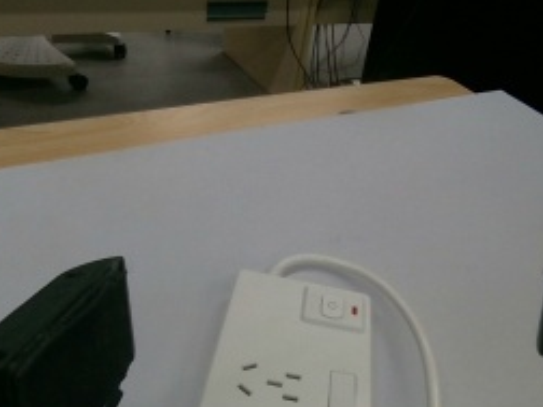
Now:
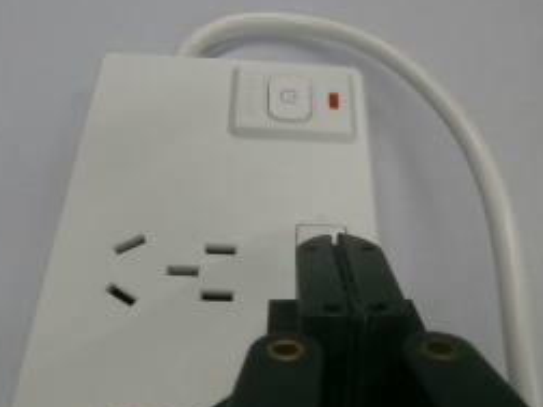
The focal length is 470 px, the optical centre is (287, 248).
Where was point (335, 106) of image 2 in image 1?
[354, 313]
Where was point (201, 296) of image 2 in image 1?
[282, 397]
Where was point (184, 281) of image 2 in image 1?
[275, 388]
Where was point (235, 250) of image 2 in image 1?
[300, 378]
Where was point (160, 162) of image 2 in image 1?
[266, 329]
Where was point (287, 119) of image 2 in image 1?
[330, 317]
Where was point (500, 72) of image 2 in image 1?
[450, 305]
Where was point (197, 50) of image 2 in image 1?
[282, 269]
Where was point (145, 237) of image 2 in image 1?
[257, 365]
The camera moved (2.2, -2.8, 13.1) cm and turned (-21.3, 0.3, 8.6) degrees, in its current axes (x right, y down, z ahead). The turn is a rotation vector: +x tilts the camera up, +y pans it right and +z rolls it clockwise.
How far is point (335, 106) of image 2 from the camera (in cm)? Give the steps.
Match in image 1: (354, 313)
Lens distortion: small
Without the rotation = (354, 313) rotated by (21.3, -0.3, -8.6) degrees = (349, 125)
Parallax in y = 125 - 106 = 19 px
Pixels from centre = 125 - 248 = -123 px
Depth = (focal length * move down - pixels from centre * move ahead) / parallax = (470 * (-2.8) - (-123) * 13.1) / 19 = (-1316 - (-1611.3)) / 19 = 295.3 / 19 = 15.5 cm
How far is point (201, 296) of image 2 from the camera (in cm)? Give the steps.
Match in image 1: (282, 397)
Lens distortion: small
Without the rotation = (282, 397) rotated by (21.3, -0.3, -8.6) degrees = (288, 217)
Parallax in x = 288 - 201 = 87 px
Pixels from centre = 288 - 287 = 1 px
Depth = (focal length * move right - pixels from centre * move ahead) / parallax = (470 * 2.2 - 1 * 13.1) / 87 = (1034 - 13.1) / 87 = 1020.9 / 87 = 11.7 cm
